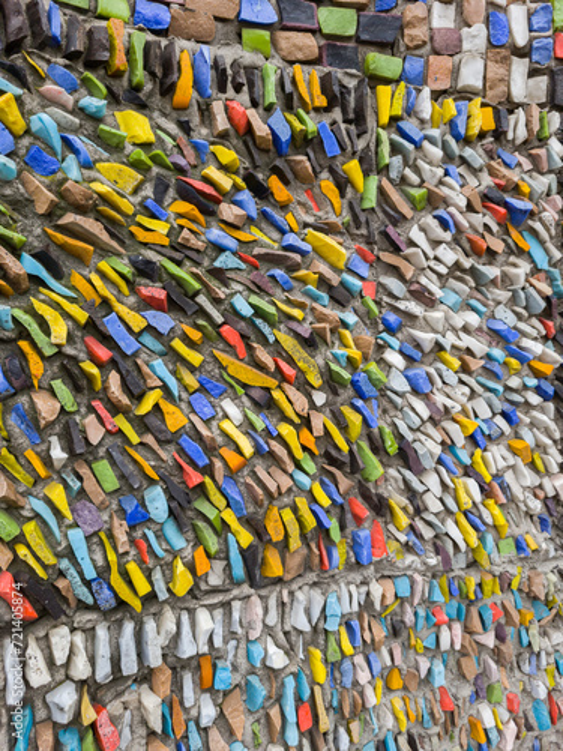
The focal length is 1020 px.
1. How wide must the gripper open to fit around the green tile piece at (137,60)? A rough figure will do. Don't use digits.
eleven millimetres
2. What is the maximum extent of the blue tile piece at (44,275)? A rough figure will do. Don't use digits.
forty-eight millimetres
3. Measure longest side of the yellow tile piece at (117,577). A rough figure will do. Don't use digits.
sixty-two millimetres
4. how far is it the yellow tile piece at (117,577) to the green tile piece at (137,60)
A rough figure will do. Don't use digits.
three hundred ninety-seven millimetres
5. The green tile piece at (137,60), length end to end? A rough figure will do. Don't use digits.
forty-six millimetres
